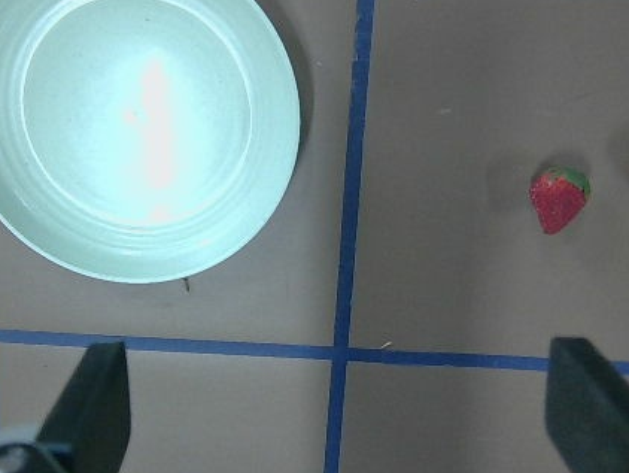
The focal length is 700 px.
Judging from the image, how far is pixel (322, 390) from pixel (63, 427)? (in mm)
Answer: 376 mm
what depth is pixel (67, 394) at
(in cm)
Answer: 12.0 cm
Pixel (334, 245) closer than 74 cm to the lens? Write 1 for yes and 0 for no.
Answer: 1
